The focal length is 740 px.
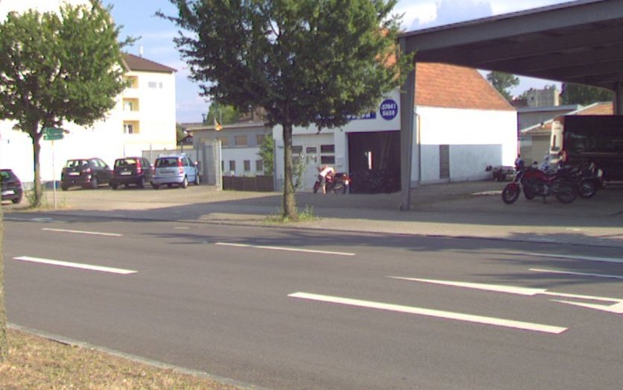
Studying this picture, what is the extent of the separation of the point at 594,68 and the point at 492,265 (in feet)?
68.7

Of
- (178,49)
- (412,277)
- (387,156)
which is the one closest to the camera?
(412,277)

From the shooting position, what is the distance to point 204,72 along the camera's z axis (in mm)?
20538

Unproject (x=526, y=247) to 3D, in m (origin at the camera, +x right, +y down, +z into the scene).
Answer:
(3.74, 0.87, 13.34)

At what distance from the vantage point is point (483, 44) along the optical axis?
73.0ft

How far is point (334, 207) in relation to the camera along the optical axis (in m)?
23.7

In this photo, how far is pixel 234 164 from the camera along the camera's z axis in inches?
2609

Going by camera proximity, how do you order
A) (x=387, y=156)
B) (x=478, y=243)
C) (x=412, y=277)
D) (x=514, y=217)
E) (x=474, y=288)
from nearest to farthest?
(x=474, y=288) → (x=412, y=277) → (x=478, y=243) → (x=514, y=217) → (x=387, y=156)

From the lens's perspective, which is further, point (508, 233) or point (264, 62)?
point (264, 62)

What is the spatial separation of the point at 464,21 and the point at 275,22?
5088mm

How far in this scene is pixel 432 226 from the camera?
17434mm

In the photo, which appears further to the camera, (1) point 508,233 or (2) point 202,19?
(2) point 202,19

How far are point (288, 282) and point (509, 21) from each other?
1197 cm

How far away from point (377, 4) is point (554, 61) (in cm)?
1001

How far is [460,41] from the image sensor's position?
19.7 meters

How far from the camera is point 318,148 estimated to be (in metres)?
35.5

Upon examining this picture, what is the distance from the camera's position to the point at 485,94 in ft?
133

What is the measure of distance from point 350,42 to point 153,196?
15.3 metres

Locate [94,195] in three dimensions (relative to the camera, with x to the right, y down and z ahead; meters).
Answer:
(-10.16, 0.02, 34.14)

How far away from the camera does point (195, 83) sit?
20.3 meters

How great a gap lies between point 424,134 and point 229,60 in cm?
1499

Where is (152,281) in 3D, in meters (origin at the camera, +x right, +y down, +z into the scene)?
(-2.10, 1.10, 9.69)
